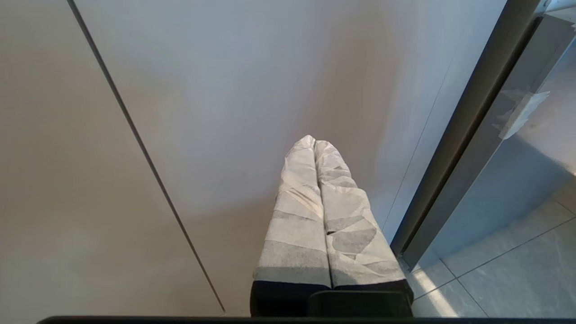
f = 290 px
Prompt: For my depth test, please say which of the surface at (381, 114) and the surface at (403, 186) is the farther object.
[A] the surface at (381, 114)
[B] the surface at (403, 186)
Response: B

Prompt: Between the surface at (70, 177) and the surface at (452, 52), which is at greater depth?
[A] the surface at (452, 52)
[B] the surface at (70, 177)
Response: A

Prompt: How far is the surface at (231, 166) away from the surface at (346, 48)?
[A] 20.9 cm
[B] 12.7 cm
[C] 34.5 cm
[D] 56.9 cm
Response: A

